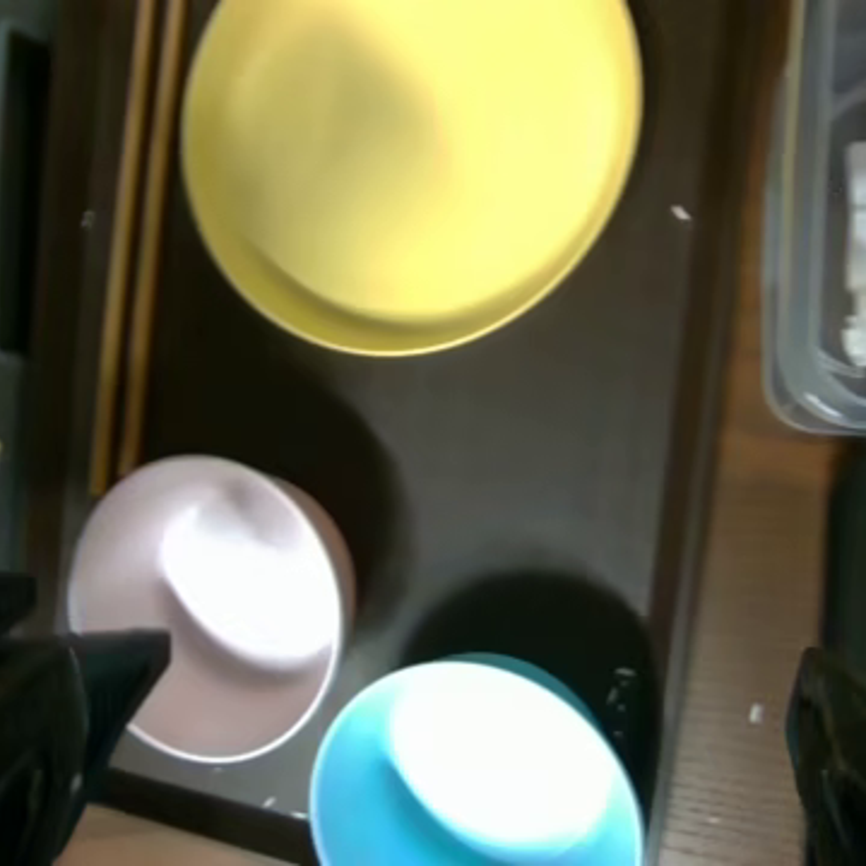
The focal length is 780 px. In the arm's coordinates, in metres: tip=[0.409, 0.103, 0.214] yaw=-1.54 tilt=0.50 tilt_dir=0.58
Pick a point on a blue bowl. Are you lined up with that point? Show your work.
Blue bowl: at (376, 828)
Where the gripper would land: (585, 518)
Offset right in the picture ≈ -0.079 m
Offset up in the picture ≈ -0.124 m
Picture right, in the arm's axes = (cos(yaw), sin(yaw)) = (cos(-1.54), sin(-1.54)) = (0.031, -1.000)
Picture up, in the arm's axes = (-sin(yaw), cos(yaw)) = (1.000, 0.031)
Move = offset right × picture right + offset up × picture up = -0.079 × (0.031, -1.000) + (-0.124) × (1.000, 0.031) = (-0.126, 0.075) m
Goal = tip + move = (0.409, 0.103) + (-0.126, 0.075) = (0.283, 0.178) m
Length of the move = √((-0.126)² + 0.075²) = 0.147 m
Lined up (within 0.02 m)? 0.147 ≥ 0.02, so no
